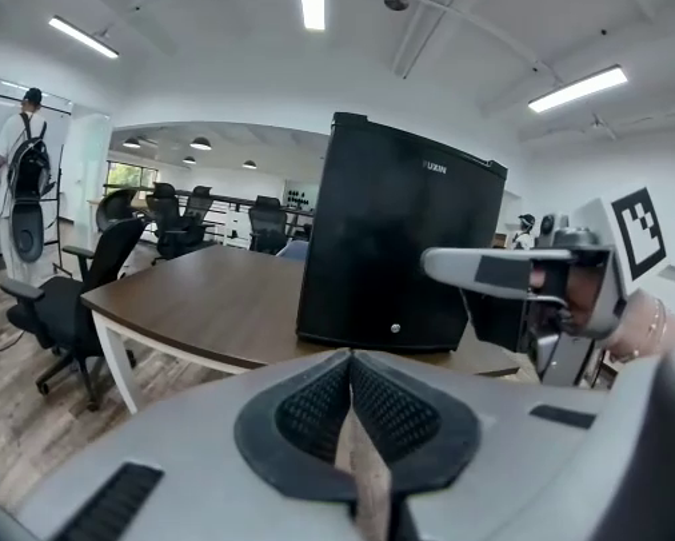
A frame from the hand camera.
- Estimate the distance from the camera to the surface at x=166, y=255.
A) 1.85 m
B) 1.08 m
- A
- Estimate the distance from the camera to the surface at x=216, y=172.
A) 3.66 m
B) 12.81 m
C) 6.85 m
- A
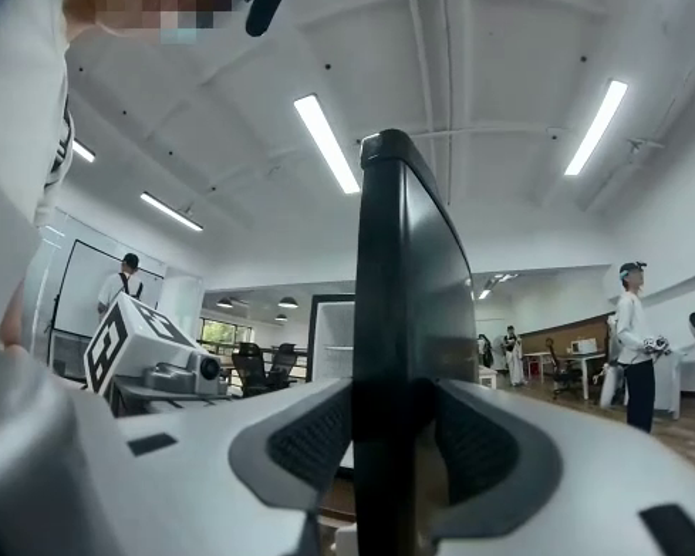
- Estimate the distance from the camera to the surface at x=230, y=125.
A) 1.59 m
B) 2.68 m
C) 0.94 m
D) 0.56 m
- B
- Estimate the distance from the camera to the surface at x=367, y=337.
A) 0.05 m
B) 0.10 m
- B
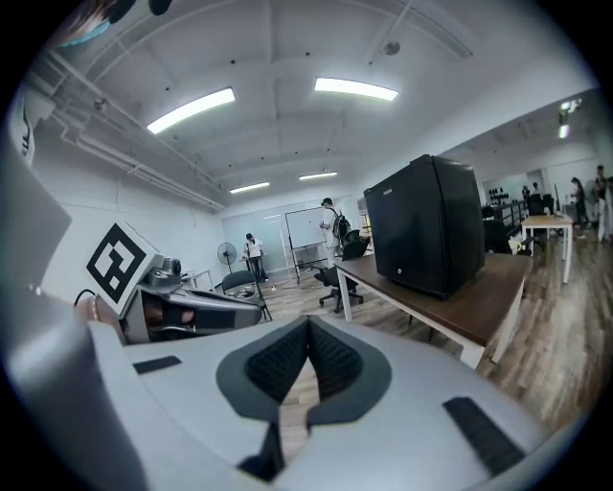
- Estimate the distance from the camera to the surface at x=273, y=292.
A) 2.07 m
B) 3.24 m
- B
- Estimate the distance from the camera to the surface at x=319, y=165.
A) 2.39 m
B) 5.14 m
C) 11.05 m
- B
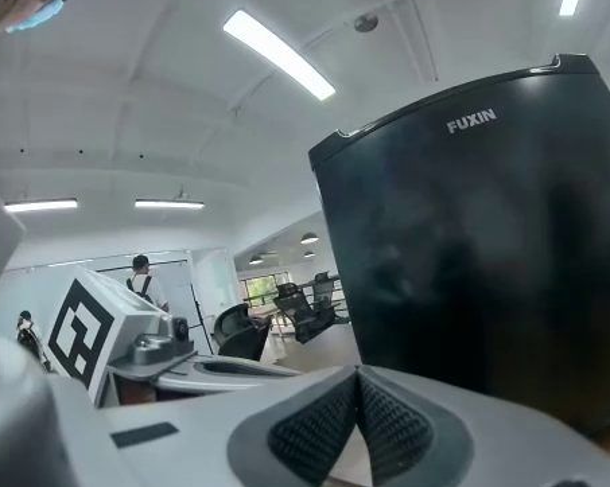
- Estimate the distance from the camera to the surface at x=459, y=245.
A) 0.16 m
B) 0.60 m
C) 0.38 m
D) 0.25 m
- A
- Estimate the distance from the camera to the surface at x=216, y=268.
A) 5.11 m
B) 10.09 m
- A
